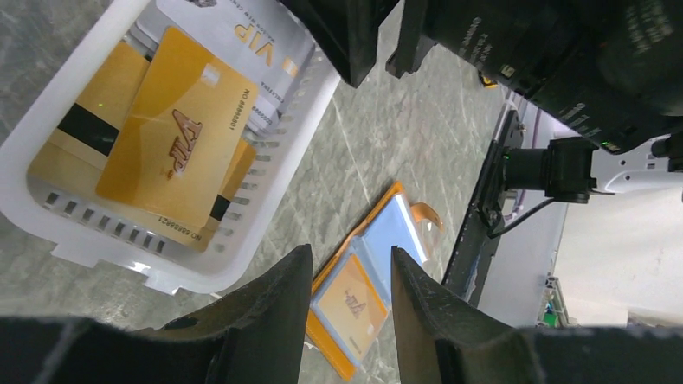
Is the right half of the image free of the part of the white basket at (x=93, y=235)?
1: no 2: yes
2
Would the test x < width / 2 evaluate to true for the gold card at (x=177, y=142)?
1: no 2: yes
2
If the frame stays fixed, which way must the picture move to put the white basket at (x=93, y=235) in the centre, left or right?
1: right 2: left
1
